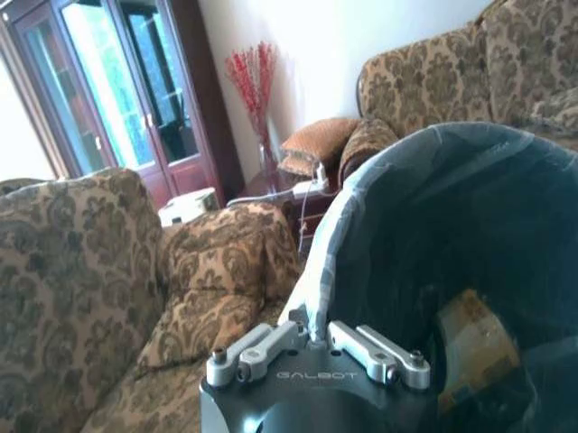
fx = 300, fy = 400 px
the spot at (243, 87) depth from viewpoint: 222 cm
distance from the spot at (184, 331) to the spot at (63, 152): 253 cm
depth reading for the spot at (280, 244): 111 cm
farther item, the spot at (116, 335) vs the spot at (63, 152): The spot at (63, 152)
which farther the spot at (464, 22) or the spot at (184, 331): The spot at (464, 22)
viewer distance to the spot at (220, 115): 244 cm
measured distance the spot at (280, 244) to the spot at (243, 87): 142 cm
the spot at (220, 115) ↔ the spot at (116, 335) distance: 170 cm
